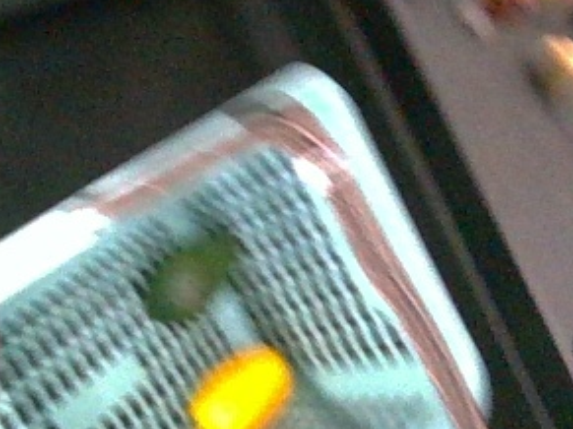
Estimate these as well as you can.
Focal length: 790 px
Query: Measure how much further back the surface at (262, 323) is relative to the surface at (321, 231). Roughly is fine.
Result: 0.10 m
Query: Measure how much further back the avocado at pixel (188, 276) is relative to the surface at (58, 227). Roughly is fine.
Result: 0.25 m
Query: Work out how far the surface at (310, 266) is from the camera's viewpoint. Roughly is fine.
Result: 0.64 m
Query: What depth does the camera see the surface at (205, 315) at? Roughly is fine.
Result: 0.70 m
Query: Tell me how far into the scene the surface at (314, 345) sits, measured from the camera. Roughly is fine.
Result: 0.68 m
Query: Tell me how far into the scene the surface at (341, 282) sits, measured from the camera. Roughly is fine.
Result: 0.62 m
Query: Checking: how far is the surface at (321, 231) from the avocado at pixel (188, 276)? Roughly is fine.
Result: 0.13 m
